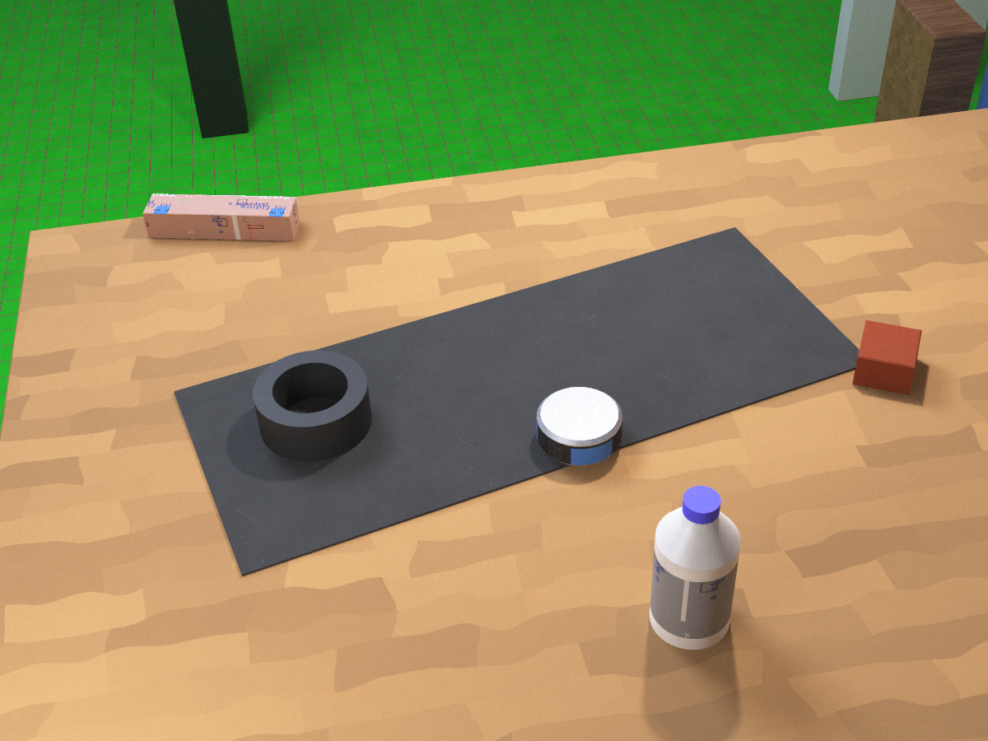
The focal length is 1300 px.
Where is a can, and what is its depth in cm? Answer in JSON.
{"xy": [579, 426], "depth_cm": 127.0}
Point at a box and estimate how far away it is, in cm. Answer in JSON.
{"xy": [221, 217], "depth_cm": 157.0}
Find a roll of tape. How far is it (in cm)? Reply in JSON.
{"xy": [318, 427], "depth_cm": 126.5}
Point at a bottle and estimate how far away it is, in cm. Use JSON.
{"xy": [694, 571], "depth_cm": 104.6}
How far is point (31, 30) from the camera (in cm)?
360.7
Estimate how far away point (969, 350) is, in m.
1.39
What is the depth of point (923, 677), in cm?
108.5
